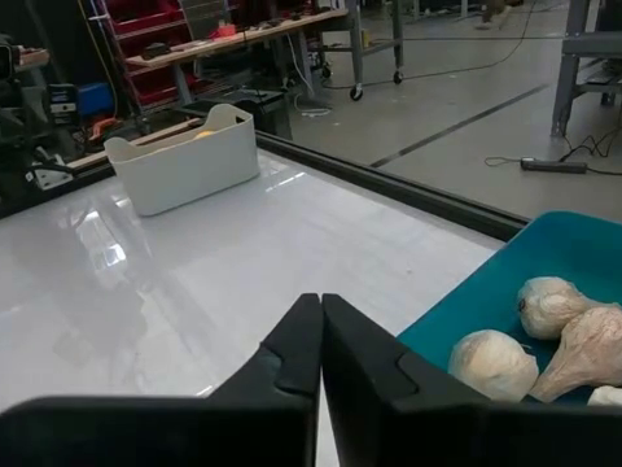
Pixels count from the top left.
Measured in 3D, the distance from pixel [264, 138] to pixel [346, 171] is 20.3 cm.
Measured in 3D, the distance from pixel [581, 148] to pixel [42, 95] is 265.6 cm.
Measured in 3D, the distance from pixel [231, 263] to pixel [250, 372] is 35.8 cm.
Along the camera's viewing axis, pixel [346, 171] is 53.6 cm out.
